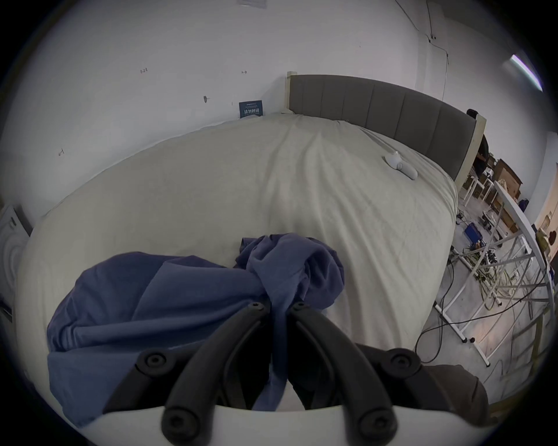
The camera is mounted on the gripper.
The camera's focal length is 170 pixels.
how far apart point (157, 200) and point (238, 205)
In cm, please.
19.3 centimeters
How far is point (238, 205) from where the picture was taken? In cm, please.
28.2 centimeters
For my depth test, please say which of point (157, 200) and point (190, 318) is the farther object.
Point (157, 200)
